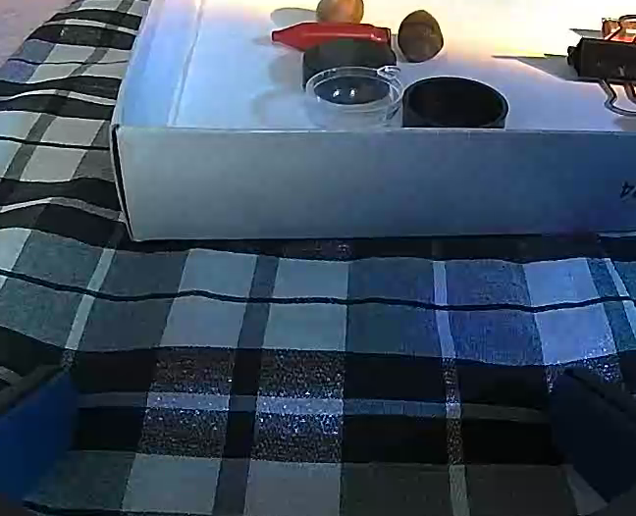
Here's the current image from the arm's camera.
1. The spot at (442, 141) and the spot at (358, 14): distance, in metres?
around 0.131 m
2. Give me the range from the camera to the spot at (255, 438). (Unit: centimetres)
around 14.8 cm
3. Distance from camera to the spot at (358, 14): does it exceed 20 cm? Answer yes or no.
yes
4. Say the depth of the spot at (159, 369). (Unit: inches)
around 6.3 in
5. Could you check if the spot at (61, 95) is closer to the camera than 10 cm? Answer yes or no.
no
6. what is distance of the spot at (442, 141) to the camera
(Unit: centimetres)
around 17.2 cm
